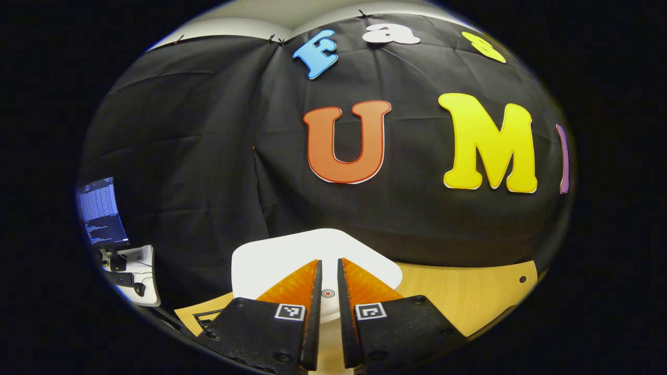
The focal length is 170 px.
Operator: What's the distance to the surface at [459, 177] from the camera position? Answer in a sentence.
Robot: The camera is separated from the surface at [459, 177] by 33.3 centimeters.
Operator: What's the distance to the surface at [200, 234] from the camera position? Answer in a sentence.
Robot: The camera is separated from the surface at [200, 234] by 55.7 centimeters.
Operator: What's the distance to the surface at [400, 193] from the camera position? Answer in a sentence.
Robot: The camera is separated from the surface at [400, 193] by 43.4 centimeters.
Operator: What's the distance to the surface at [227, 95] from the camera position? Answer in a sentence.
Robot: The camera is separated from the surface at [227, 95] by 50.8 centimeters.
Operator: What's the distance to the surface at [294, 284] from the camera position? Answer in a sentence.
Robot: The camera is separated from the surface at [294, 284] by 10.2 centimeters.
Operator: What's the distance to the surface at [227, 196] from the camera position? Answer in a sentence.
Robot: The camera is separated from the surface at [227, 196] by 61.6 centimeters.
Operator: The surface at [311, 148] is how far from the camera? Answer in a sentence.
Robot: The distance from the camera to the surface at [311, 148] is 55.0 centimeters.
Operator: How far is the surface at [400, 193] located from the surface at [294, 284]? Answer in a sentence.
Robot: The actual distance between the surface at [400, 193] and the surface at [294, 284] is close to 40.2 centimeters.
